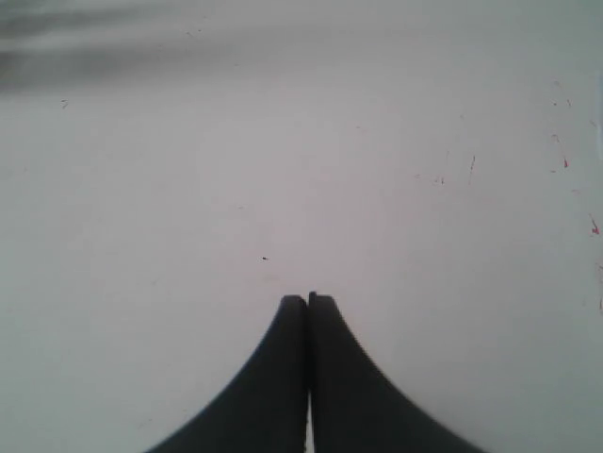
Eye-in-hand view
### camera to pixel (593, 82) distance pls
In millimetres, please. Roughly is fine. Tell me briefly.
Looks like 415 mm.

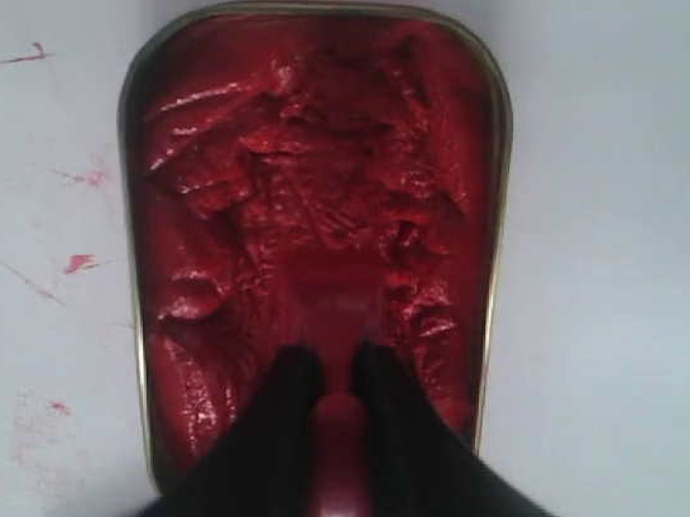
### camera to pixel (498, 501) distance pls
In millimetres, please. Roughly is fine. Tell me briefly.
Looks like 71 mm.

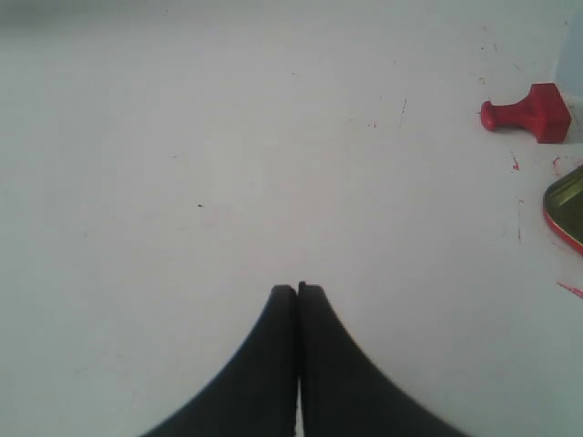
### camera to pixel (212, 41) distance pls
In millimetres, please. Roughly is fine. Tell me briefly.
Looks like 416 mm.

